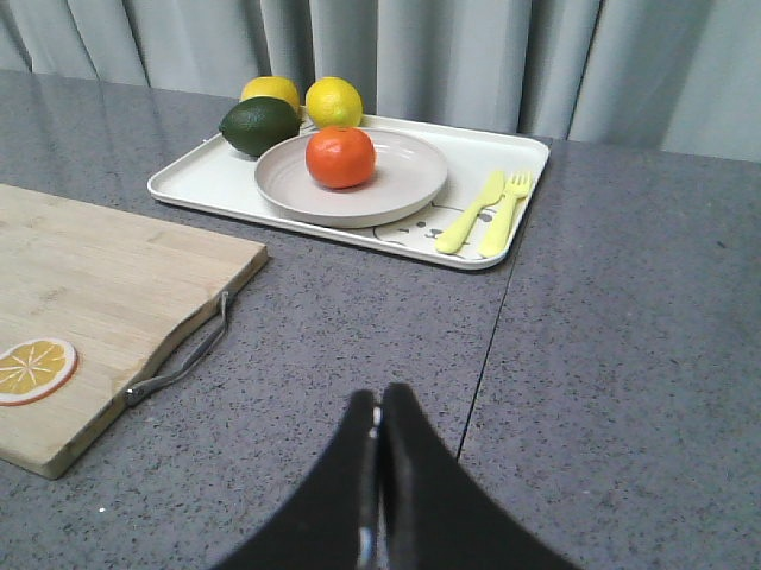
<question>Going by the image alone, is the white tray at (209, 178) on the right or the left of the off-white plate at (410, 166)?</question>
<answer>left</answer>
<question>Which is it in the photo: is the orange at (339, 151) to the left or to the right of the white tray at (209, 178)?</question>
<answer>right</answer>
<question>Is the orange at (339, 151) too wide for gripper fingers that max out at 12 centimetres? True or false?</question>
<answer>false</answer>
